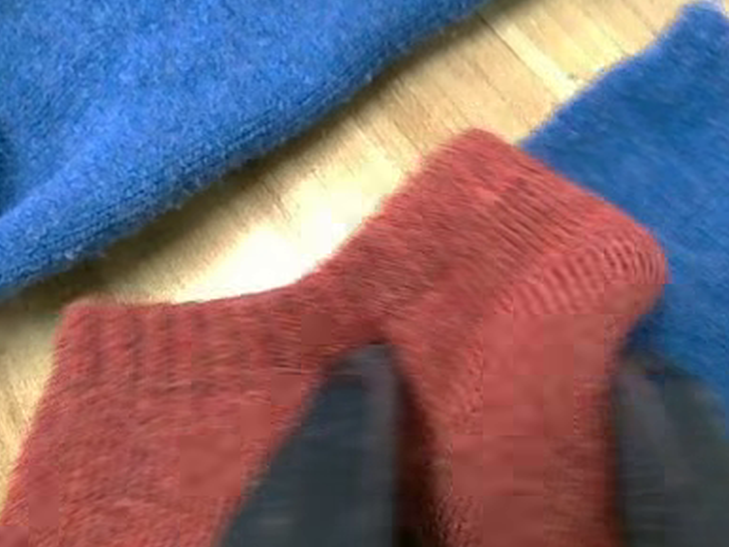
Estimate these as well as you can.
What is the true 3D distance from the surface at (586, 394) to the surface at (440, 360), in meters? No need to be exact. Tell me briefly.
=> Just about 0.02 meters.
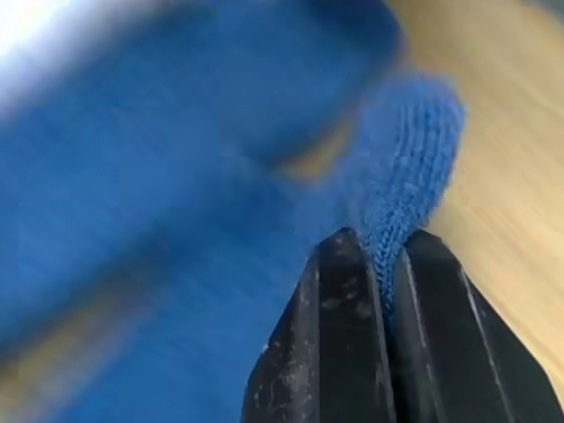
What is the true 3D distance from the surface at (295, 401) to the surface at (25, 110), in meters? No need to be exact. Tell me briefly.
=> Just about 0.15 meters.
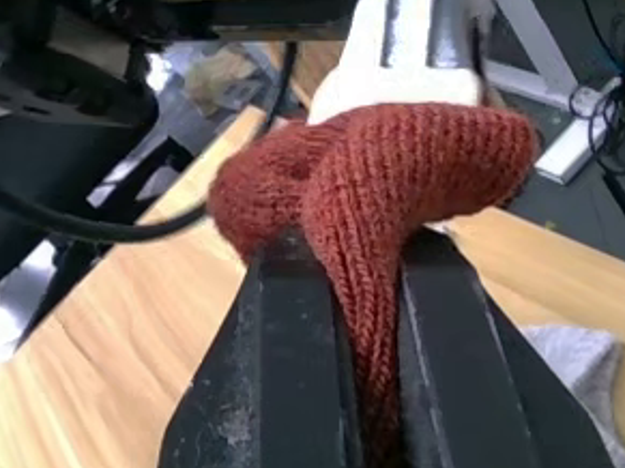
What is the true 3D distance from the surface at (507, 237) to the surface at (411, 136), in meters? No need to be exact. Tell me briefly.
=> Just about 0.34 meters.
